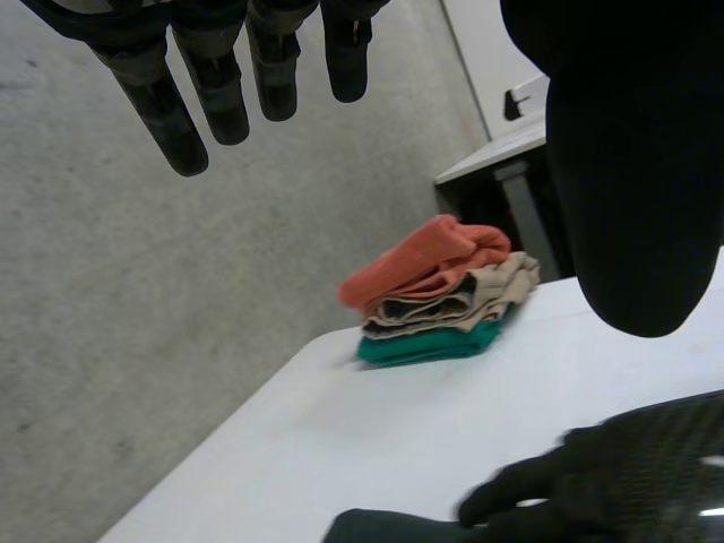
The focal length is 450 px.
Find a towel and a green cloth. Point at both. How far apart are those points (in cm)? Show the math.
Towel: pixel (431, 260), depth ≈ 56.4 cm
Green cloth: pixel (438, 344), depth ≈ 58.3 cm
Gap across the image ≈ 11.0 cm
Depth gap = 58.3 - 56.4 = 1.9 cm
Distance = √(gap across the image² + depth gap²) = √(11.0² + 1.9²) = 11.2 cm
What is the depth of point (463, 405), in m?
0.482
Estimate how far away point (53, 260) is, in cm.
57.6
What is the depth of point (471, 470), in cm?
38.6
